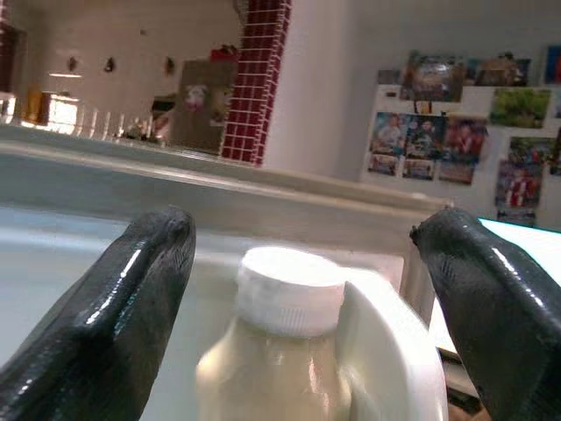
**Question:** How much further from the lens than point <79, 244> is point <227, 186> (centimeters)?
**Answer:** 2.6

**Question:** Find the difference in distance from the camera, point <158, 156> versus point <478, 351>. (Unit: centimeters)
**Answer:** 8.6

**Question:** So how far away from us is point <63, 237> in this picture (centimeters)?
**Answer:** 14.3

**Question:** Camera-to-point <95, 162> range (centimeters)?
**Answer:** 15.0

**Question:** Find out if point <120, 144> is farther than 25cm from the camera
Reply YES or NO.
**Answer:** NO

